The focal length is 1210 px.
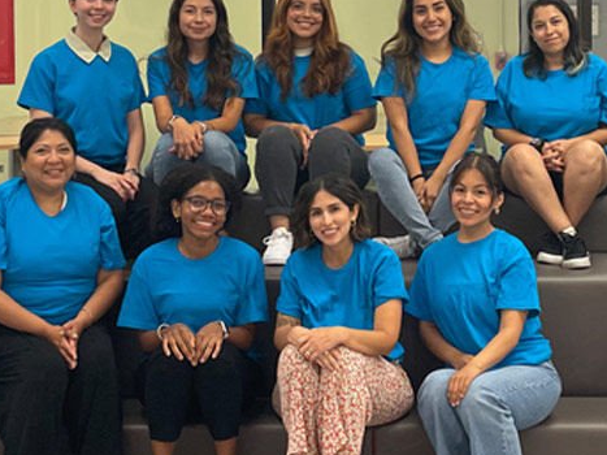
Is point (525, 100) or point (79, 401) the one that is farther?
point (525, 100)

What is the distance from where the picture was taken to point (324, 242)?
3.62m

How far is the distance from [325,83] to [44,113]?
103cm

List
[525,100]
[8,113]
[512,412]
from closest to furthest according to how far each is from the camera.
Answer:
[512,412] → [525,100] → [8,113]

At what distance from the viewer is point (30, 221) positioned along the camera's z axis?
12.4ft

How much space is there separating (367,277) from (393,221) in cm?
110

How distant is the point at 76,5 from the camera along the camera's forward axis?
178 inches

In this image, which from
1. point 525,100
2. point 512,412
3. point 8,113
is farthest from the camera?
point 8,113

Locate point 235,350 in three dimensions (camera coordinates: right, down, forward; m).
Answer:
(-0.20, 0.37, 3.65)

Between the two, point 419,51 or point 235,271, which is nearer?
point 235,271

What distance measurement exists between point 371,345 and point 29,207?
3.74ft

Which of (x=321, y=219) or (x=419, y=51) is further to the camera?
(x=419, y=51)

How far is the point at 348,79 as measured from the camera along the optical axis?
463cm

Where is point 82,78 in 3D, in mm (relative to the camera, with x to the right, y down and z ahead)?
(-806, -544, 4513)

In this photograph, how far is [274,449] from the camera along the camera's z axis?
3.74m

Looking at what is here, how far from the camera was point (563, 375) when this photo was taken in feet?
13.1

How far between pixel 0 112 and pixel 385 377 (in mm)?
3139

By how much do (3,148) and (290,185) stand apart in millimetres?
1983

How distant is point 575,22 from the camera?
4463 millimetres

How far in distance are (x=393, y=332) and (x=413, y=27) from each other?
4.75ft

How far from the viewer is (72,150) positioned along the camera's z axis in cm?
379

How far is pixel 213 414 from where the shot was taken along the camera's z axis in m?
3.59

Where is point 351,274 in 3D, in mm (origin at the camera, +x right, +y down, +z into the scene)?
(144, 142, 3633)
